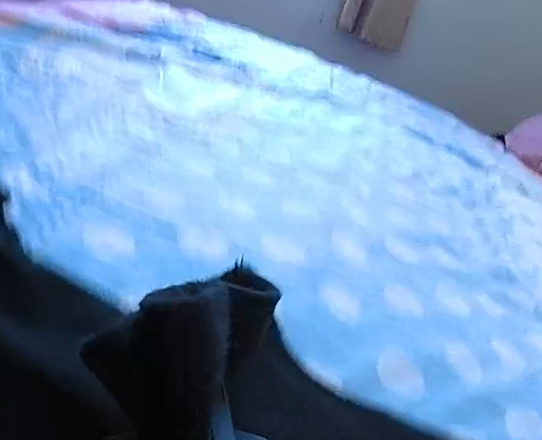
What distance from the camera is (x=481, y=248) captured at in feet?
1.646

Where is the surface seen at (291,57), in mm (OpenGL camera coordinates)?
(69, 453, -1302)

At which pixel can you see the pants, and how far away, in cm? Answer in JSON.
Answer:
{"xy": [29, 312], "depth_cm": 18.6}

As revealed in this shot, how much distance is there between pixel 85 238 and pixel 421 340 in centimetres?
22.0

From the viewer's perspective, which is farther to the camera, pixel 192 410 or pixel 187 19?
pixel 187 19

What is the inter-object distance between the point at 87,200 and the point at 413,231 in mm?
302

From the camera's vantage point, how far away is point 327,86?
3.444 ft

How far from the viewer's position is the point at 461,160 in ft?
2.795

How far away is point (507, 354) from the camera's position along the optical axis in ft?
1.056

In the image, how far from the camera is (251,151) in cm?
50.2

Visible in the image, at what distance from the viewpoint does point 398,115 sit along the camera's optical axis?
105.5cm

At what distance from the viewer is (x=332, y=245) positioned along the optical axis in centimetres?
36.7

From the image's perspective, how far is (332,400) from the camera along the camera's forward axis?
217 millimetres

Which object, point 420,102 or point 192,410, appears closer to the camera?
point 192,410

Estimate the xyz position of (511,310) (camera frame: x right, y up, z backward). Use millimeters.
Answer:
(223, -74, -397)

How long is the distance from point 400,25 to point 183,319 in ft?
7.907

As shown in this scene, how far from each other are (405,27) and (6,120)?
2208 mm

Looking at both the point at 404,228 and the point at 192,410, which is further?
the point at 404,228
